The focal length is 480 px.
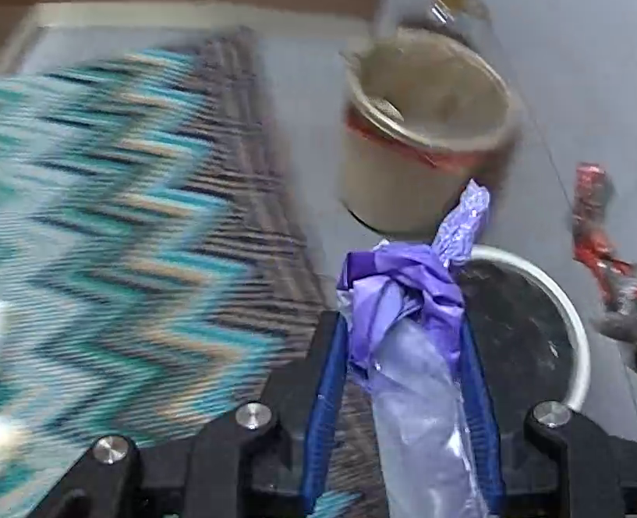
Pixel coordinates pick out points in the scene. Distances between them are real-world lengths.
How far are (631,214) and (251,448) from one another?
1.669 ft

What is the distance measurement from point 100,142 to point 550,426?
1.039 ft

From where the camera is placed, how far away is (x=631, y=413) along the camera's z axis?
16.89 inches

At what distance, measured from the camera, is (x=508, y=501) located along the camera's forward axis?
64 mm

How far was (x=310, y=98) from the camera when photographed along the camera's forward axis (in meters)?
1.011

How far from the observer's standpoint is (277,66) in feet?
3.452

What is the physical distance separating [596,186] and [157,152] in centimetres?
26.3

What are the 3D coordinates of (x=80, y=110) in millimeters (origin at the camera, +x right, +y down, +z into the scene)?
(-180, -101, 310)

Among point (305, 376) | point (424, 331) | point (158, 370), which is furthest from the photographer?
point (158, 370)

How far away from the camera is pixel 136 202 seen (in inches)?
11.18

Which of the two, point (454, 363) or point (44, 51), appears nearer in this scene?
point (454, 363)

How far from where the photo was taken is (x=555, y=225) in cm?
58.8

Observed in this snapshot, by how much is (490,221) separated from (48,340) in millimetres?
718

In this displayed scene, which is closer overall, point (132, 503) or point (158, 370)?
point (132, 503)

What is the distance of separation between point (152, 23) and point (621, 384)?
47.96 inches

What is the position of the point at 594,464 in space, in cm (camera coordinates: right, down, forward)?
(4.0, 3.3, 5.9)

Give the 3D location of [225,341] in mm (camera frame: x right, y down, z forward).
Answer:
(-50, 44, 249)

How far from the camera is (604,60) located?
1.519 feet

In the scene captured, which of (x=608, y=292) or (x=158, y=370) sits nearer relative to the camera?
(x=608, y=292)

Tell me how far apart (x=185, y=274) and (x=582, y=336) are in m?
0.453

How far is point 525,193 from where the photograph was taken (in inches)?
26.36

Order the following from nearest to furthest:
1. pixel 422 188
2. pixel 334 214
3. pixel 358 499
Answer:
pixel 358 499 → pixel 422 188 → pixel 334 214

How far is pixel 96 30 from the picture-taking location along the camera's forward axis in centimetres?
104.0
